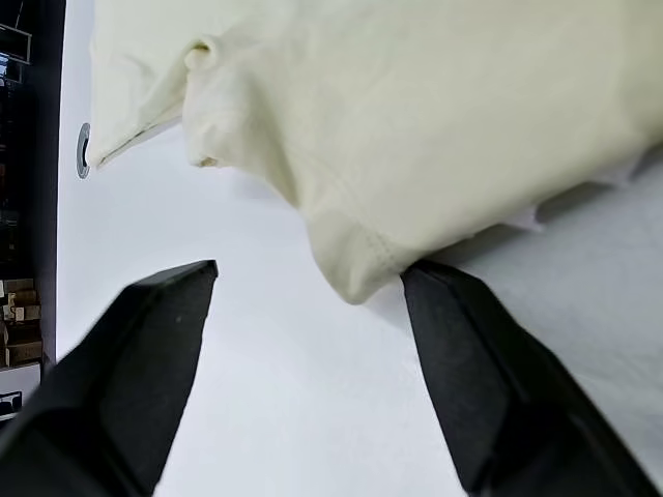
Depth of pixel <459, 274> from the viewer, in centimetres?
around 7.1cm
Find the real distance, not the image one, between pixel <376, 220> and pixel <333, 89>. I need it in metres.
around 0.047m
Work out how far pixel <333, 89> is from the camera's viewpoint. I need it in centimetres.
around 10.2cm
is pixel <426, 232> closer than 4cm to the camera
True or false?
false
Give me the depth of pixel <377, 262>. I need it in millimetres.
around 90mm
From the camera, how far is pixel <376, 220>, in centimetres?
around 8.9cm
